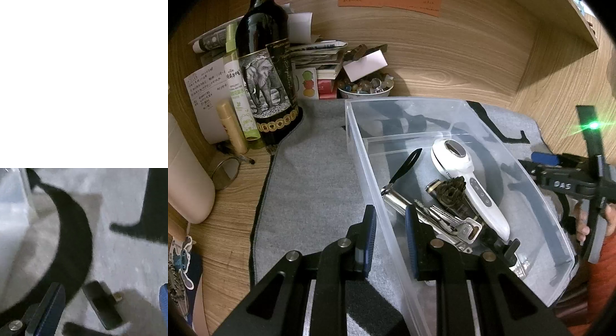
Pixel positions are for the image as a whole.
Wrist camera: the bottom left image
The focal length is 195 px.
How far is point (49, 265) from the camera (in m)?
0.169
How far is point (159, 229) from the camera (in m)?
0.198
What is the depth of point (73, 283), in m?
0.160
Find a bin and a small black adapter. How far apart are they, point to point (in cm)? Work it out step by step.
Bin: at (13, 182), depth ≈ 16.2 cm
Small black adapter: at (101, 308), depth ≈ 14.6 cm
Difference in the image plane ≈ 13.8 cm
Depth difference = 16.2 - 14.6 = 1.6 cm
Distance = √(difference in the image plane² + depth difference²) = √(13.8² + 1.6²) = 13.9 cm
